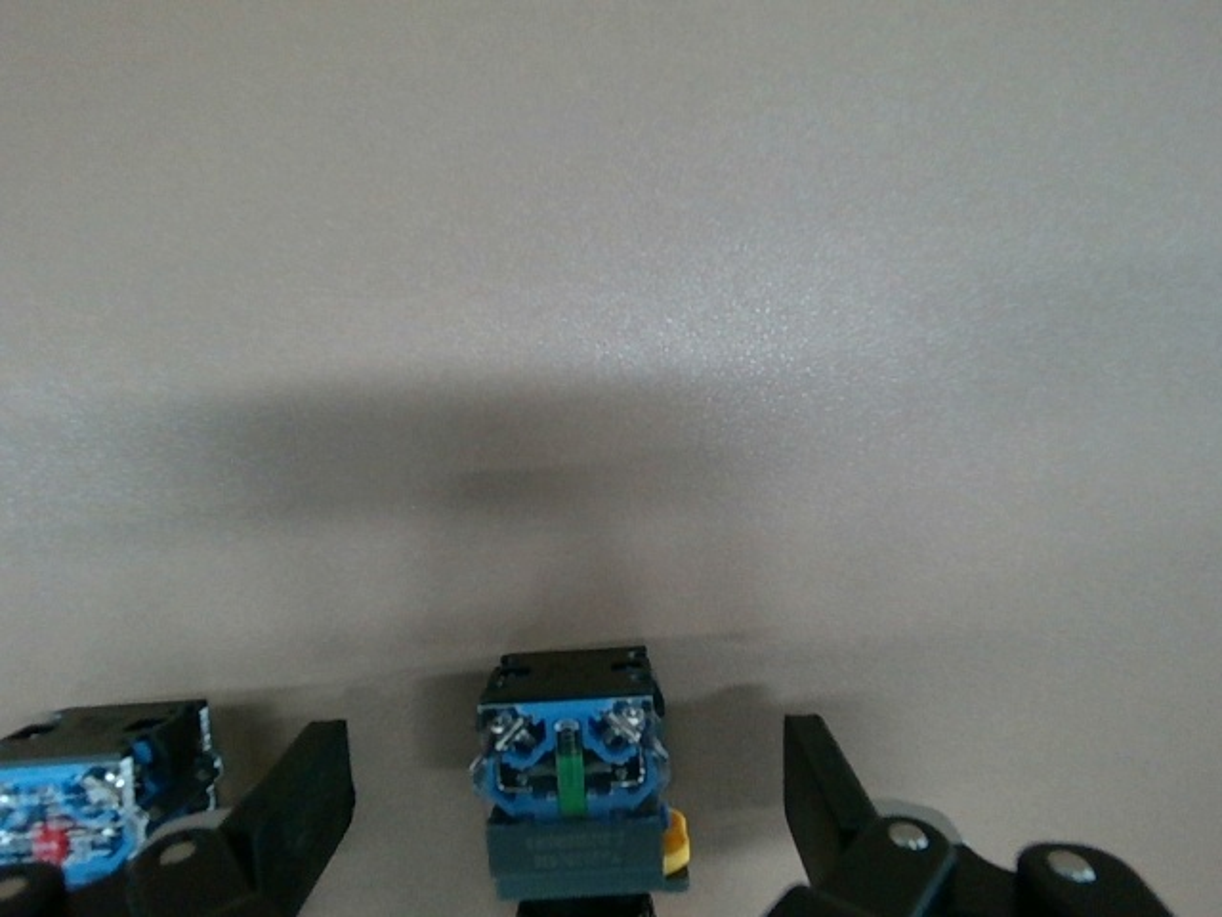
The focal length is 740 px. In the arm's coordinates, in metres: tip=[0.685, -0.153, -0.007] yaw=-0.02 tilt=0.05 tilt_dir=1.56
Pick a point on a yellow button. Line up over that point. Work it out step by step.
Yellow button: at (676, 843)
Spot straight below the gripper: (566, 730)
Offset right in the picture: about 0.022 m
Offset up in the picture: about -0.016 m
Picture right, in the arm's axes = (cos(yaw), sin(yaw)) = (cos(-0.02), sin(-0.02)) = (1.000, -0.020)
Picture up, in the arm's axes = (-sin(yaw), cos(yaw)) = (0.020, 1.000)
Move = offset right * picture right + offset up * picture up = 0.022 * (1.000, -0.020) + (-0.016) * (0.020, 1.000) = (0.022, -0.016) m
Goal = tip + move = (0.685, -0.153) + (0.022, -0.016) = (0.707, -0.169) m
Length of the move = sqrt(0.022^2 + (-0.016)^2) = 0.027 m
Lined up already (within 0.02 m)? 0.027 >= 0.02, so no
